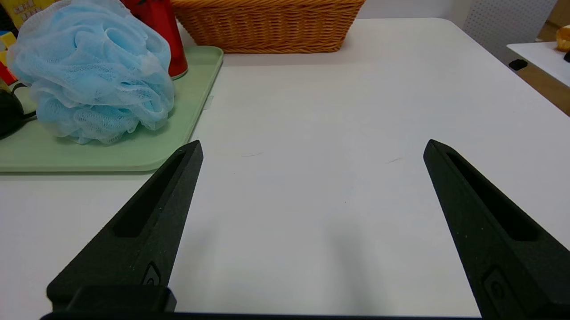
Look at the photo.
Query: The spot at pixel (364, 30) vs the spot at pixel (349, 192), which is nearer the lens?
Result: spot at pixel (349, 192)
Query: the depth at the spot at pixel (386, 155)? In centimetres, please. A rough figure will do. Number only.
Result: 26
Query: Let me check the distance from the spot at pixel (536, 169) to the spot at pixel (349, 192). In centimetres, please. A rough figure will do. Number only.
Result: 17
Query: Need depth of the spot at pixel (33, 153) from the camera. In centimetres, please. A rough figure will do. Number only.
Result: 27
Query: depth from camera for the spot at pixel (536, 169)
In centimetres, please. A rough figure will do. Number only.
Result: 25
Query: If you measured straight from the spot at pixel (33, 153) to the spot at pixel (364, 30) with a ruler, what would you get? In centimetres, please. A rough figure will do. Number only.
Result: 52
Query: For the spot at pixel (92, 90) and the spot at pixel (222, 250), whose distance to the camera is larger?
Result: spot at pixel (92, 90)
